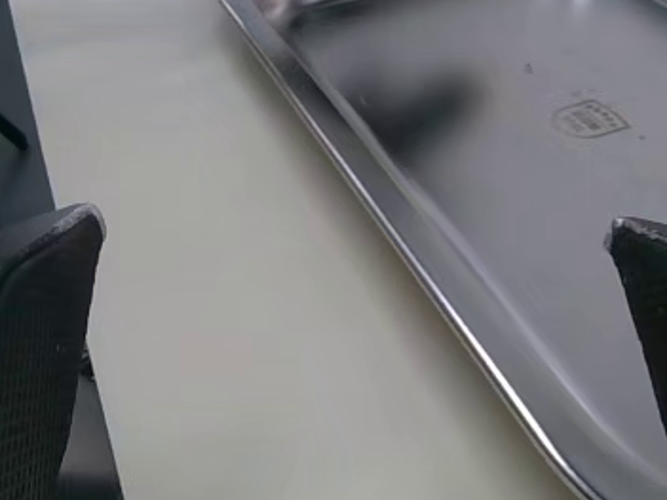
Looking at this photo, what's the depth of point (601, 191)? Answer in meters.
Around 0.231m
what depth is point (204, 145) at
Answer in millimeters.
Around 263mm
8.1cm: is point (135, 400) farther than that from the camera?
Yes
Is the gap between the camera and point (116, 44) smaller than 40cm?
Yes
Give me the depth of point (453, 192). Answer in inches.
Around 9.2in
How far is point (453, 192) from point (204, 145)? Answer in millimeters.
Around 91mm
